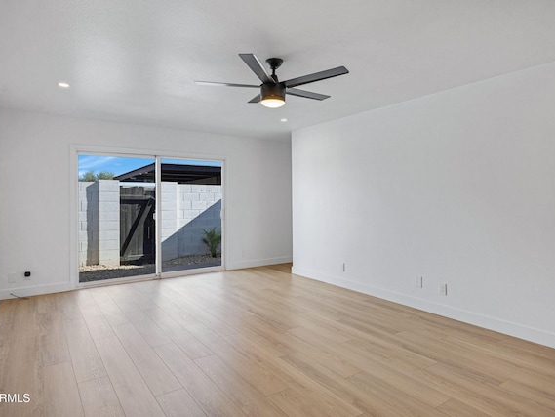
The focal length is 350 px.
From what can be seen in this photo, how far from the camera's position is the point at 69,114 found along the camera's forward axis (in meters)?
4.71

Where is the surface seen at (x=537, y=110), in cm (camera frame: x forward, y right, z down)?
(312, 232, -87)

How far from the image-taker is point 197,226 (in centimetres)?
622

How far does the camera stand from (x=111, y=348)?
294cm

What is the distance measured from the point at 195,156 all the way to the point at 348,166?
265 cm

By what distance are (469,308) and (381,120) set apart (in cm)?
242

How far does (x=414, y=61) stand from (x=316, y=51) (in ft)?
2.96

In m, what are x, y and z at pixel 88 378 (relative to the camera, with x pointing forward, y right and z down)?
(2.44, -1.34, 1.20)

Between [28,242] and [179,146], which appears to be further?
[179,146]

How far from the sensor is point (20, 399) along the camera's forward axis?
218cm

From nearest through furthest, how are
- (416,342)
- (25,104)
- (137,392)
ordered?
(137,392)
(416,342)
(25,104)

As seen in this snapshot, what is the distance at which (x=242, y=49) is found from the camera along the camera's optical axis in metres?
2.73

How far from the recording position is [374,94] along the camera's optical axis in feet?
12.9

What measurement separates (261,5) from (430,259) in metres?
3.17

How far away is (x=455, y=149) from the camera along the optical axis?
372 cm

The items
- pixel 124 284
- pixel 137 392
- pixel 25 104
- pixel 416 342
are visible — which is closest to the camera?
pixel 137 392

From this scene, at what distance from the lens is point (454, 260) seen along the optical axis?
374 cm

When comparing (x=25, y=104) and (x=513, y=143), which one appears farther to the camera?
(x=25, y=104)

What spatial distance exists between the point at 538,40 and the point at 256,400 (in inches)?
129

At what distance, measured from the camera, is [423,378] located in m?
2.46

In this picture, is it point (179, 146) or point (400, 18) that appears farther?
point (179, 146)

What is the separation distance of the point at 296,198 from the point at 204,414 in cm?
422

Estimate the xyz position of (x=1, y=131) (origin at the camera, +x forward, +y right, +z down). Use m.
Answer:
(4.40, -3.54, -0.99)
